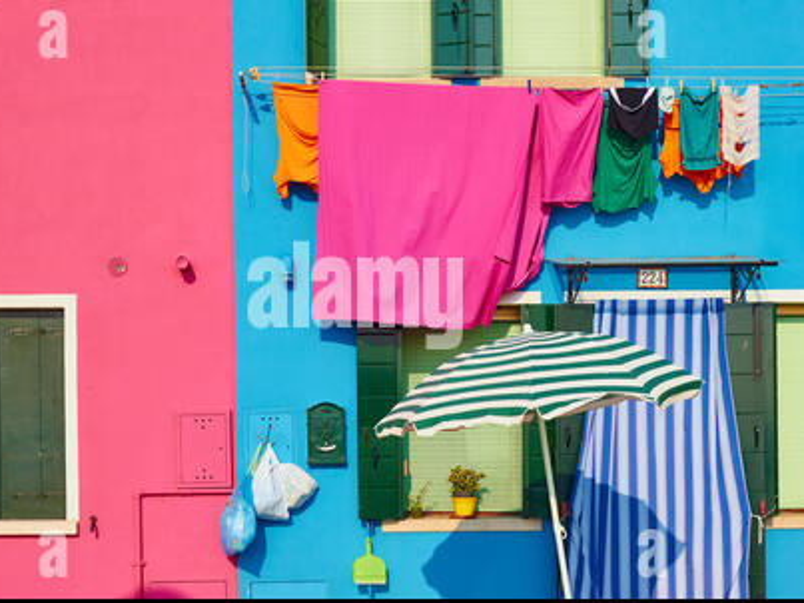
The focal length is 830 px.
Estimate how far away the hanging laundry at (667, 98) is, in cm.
706.6
